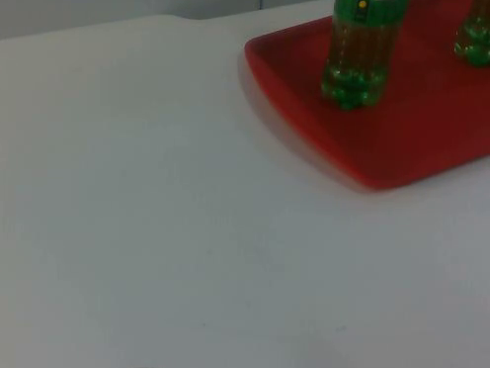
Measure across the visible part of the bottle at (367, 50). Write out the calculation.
Physical size ≈ 5.5 cm
Opposite edges: (331, 44), (390, 54)
Size in the image = √((390 - 331)² + (54 - 44)²) = 60 px
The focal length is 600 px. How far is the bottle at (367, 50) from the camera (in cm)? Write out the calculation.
Distance from the camera = focal length × physical size / size in the image = 600 × 5.5 / 60 = 55.0 cm
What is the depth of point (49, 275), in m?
0.49
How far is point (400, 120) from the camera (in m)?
0.60
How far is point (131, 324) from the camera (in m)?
0.46
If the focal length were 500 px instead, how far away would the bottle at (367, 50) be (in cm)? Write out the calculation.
Distance from the camera = focal length × physical size / size in the image = 500 × 5.5 / 60 = 45.8 cm
